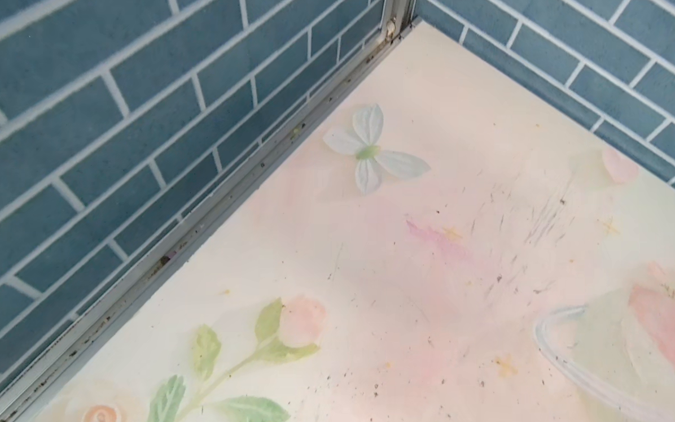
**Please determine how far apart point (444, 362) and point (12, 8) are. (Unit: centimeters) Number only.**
34.7

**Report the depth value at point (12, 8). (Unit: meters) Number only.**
0.232

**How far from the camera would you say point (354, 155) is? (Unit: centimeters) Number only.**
43.1

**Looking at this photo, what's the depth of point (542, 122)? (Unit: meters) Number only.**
0.485

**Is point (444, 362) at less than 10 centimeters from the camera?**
nope

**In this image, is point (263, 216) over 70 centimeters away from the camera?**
nope

